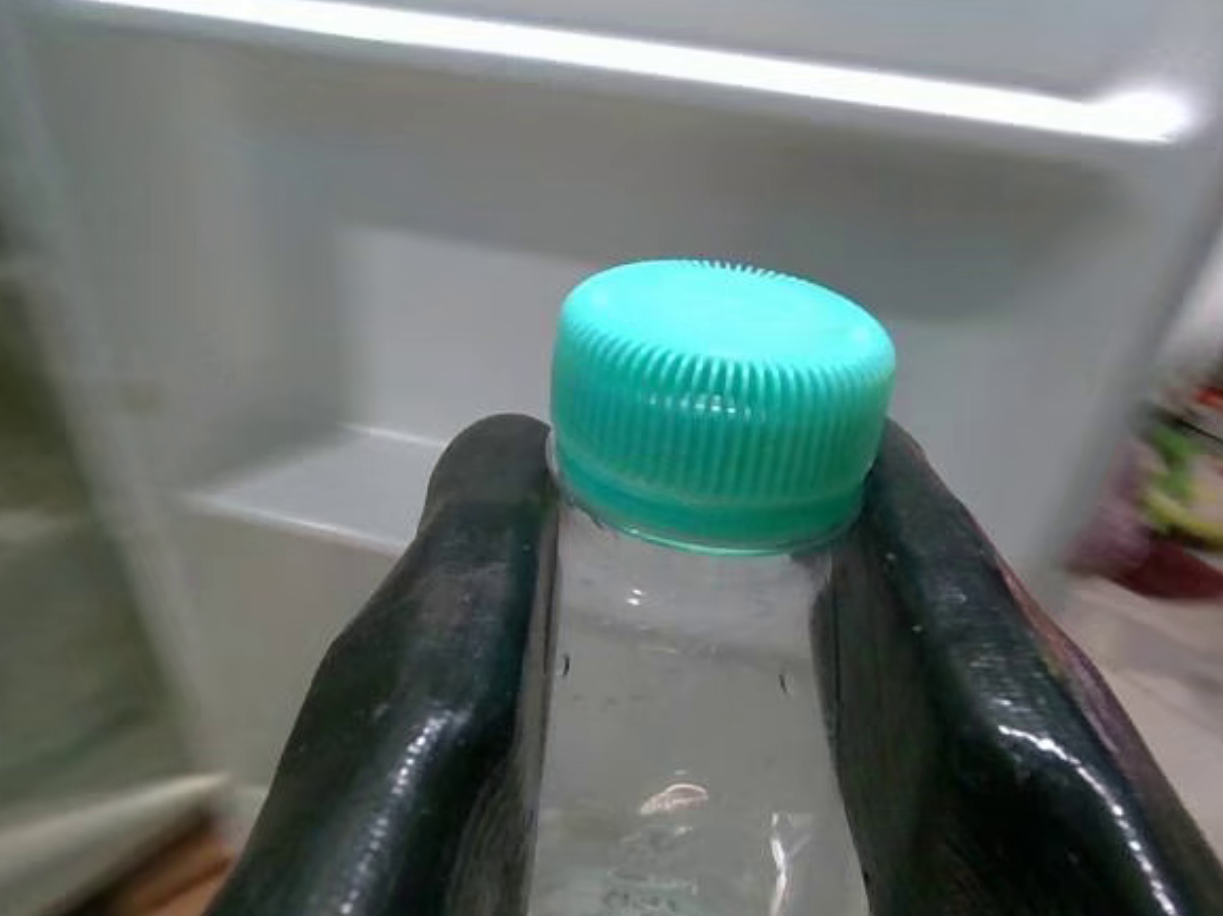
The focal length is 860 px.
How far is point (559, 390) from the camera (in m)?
0.08
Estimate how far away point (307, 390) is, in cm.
38.8
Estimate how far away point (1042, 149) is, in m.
0.22
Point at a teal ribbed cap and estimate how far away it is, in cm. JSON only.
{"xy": [716, 402], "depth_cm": 6.7}
